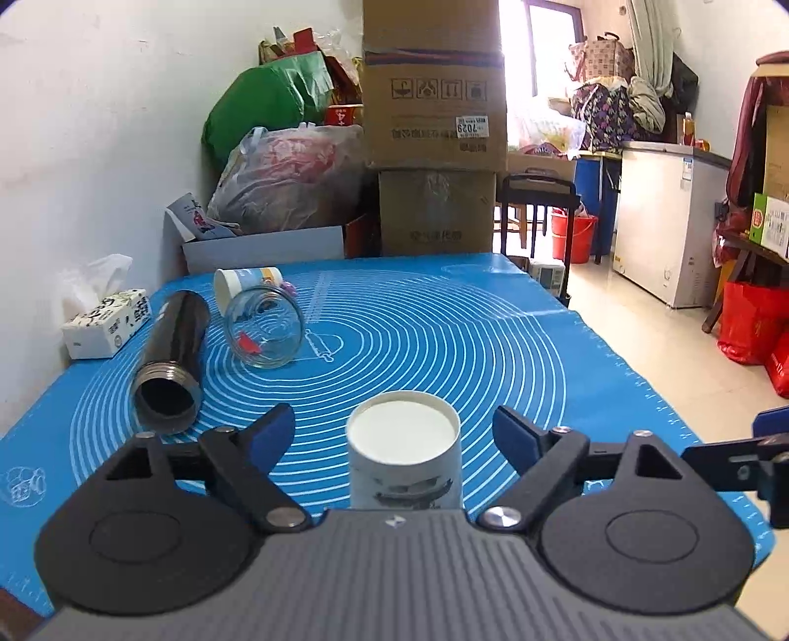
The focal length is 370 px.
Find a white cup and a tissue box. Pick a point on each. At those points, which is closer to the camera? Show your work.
White cup: pixel (404, 437), depth ≈ 15.4 cm
Tissue box: pixel (99, 332), depth ≈ 35.4 cm
Depths: 15.4 < 35.4
Closer: white cup
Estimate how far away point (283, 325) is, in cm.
41.0
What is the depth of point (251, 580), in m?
0.042
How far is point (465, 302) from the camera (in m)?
0.486
